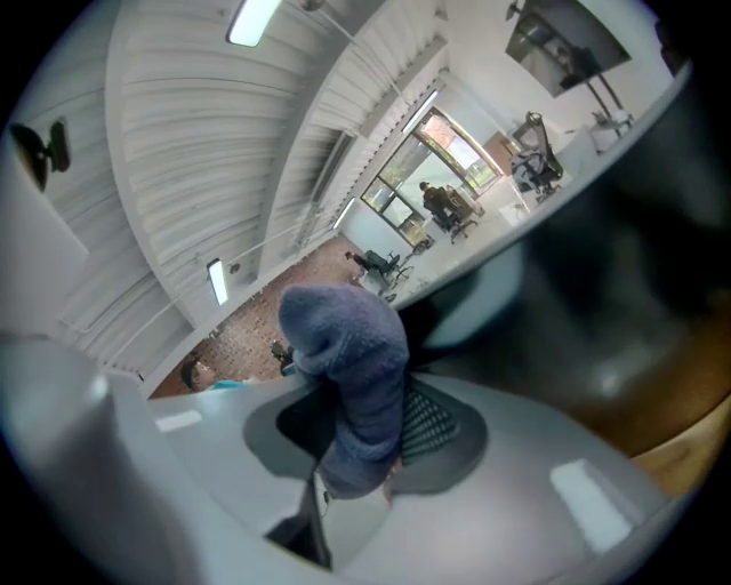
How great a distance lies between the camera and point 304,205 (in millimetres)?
3247

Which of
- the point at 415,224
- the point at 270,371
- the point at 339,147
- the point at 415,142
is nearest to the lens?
the point at 339,147

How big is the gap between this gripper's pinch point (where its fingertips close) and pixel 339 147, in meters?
3.102

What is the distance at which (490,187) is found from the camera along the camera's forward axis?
3.338 m

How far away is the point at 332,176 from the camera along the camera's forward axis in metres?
2.595

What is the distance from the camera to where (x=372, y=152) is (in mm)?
3746

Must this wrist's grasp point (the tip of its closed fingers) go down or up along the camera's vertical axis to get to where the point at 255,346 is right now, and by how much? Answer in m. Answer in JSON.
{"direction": "down", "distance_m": 1.119}

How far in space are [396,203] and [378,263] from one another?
2.024m

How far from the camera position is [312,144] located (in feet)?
6.500

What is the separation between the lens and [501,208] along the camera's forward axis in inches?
92.67

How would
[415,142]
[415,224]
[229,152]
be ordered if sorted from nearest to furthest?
[229,152]
[415,142]
[415,224]

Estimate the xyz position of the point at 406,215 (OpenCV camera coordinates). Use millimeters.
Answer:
(1161, -2193, 4937)

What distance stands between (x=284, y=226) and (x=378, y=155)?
3.050m

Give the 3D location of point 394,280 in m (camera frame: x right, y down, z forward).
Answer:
(0.754, -0.198, 4.785)

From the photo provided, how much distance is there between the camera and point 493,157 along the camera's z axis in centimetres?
283.6

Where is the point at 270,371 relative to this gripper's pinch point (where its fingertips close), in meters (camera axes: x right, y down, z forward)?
(-1.901, 1.598, 2.800)

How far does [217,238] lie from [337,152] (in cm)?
217.9

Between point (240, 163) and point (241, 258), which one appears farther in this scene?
point (241, 258)

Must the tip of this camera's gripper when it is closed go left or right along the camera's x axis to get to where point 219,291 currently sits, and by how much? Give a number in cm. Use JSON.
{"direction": "left", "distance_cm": 216.1}

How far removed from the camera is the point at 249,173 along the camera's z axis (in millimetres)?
1538

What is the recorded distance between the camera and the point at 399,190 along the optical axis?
15.010ft

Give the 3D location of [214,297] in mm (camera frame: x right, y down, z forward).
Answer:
(-2839, 188, 2560)

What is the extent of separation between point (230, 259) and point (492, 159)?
579.5cm

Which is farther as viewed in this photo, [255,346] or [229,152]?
[255,346]

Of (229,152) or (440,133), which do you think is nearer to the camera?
(229,152)

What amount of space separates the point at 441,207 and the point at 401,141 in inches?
104.30

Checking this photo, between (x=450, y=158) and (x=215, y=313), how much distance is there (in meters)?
6.410
